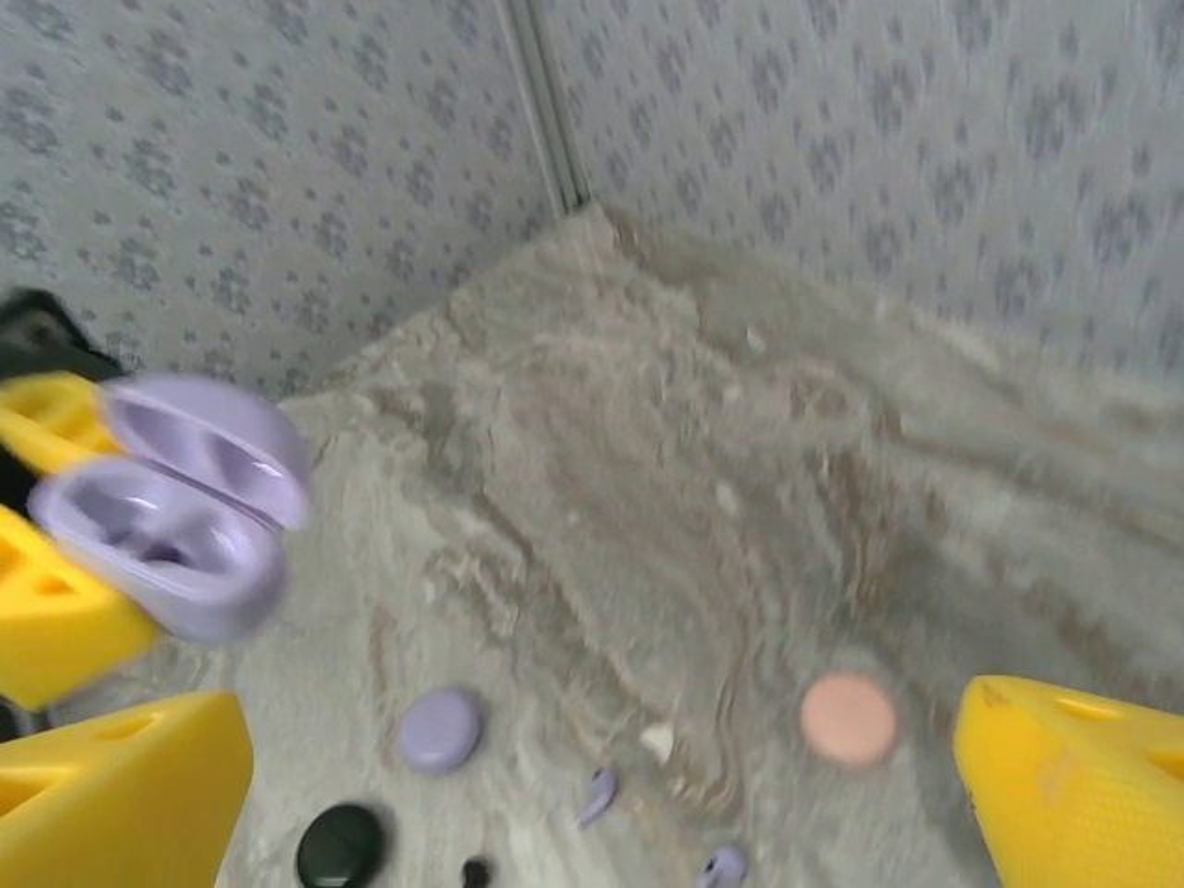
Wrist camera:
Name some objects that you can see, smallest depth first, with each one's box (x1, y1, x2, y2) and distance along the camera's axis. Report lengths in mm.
1. pink round disc: [801, 673, 897, 768]; 376 mm
2. purple earbud: [577, 766, 618, 829]; 396 mm
3. purple round disc: [398, 688, 481, 775]; 426 mm

